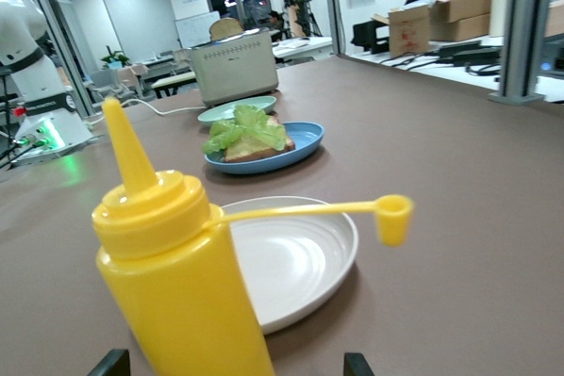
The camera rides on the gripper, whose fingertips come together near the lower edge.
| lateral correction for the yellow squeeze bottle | left |
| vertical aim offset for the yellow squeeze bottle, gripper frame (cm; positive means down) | -5 |
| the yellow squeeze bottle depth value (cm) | 11 |
